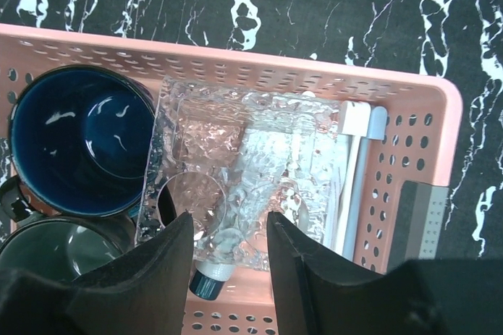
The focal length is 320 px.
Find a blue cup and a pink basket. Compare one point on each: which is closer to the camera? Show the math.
Blue cup: at (83, 110), depth ≈ 23.0 cm
Pink basket: at (4, 53), depth ≈ 19.0 cm
Depths: 19.0 < 23.0
Closer to the camera: pink basket
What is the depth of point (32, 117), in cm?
18.4
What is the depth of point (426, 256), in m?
0.20
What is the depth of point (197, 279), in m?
0.26
